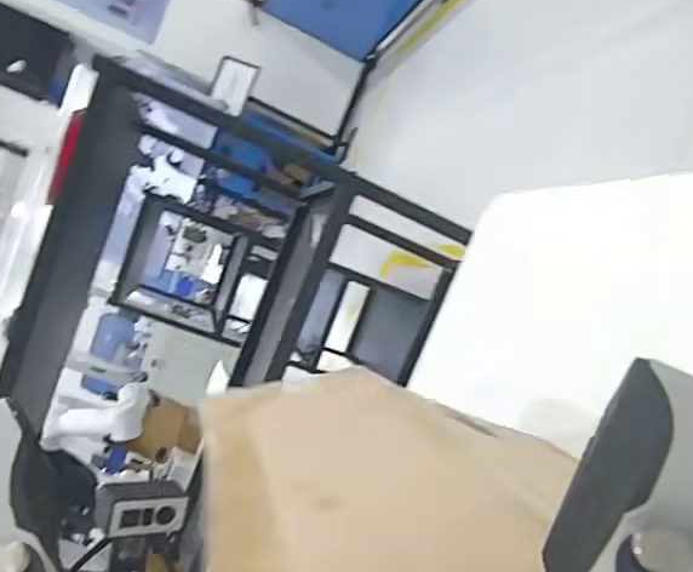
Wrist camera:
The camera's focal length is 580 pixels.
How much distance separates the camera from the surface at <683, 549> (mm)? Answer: approximately 69mm
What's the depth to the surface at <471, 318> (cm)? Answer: approximately 67.0cm
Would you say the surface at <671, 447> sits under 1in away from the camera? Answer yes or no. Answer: no
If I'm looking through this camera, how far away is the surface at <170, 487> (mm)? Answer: approximately 451mm
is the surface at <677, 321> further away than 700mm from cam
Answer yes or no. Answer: no
